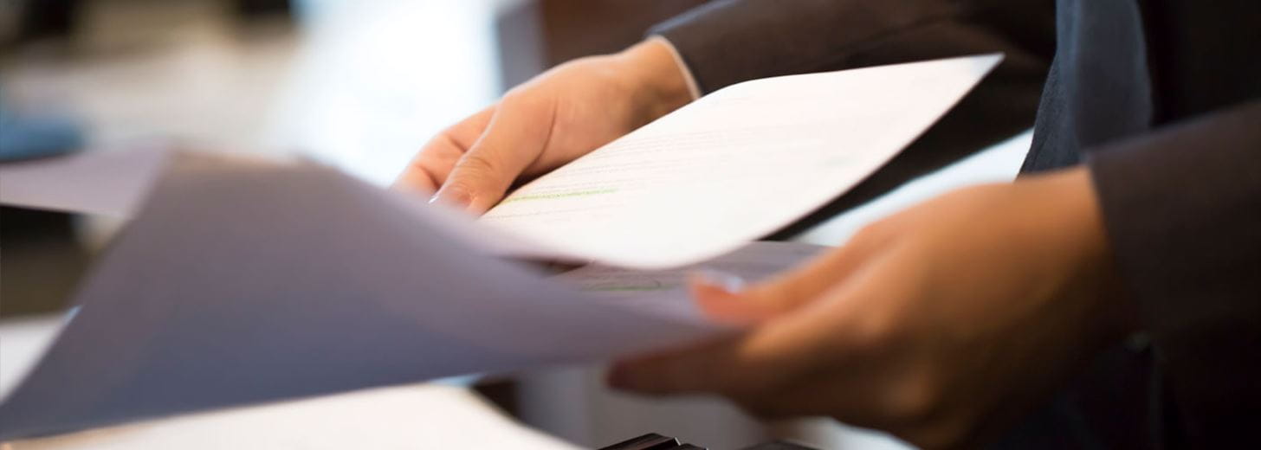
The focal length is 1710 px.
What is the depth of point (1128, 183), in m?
0.659
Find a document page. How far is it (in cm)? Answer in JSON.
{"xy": [734, 164], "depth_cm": 78.1}
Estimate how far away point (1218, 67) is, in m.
0.776
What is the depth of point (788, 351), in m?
0.623
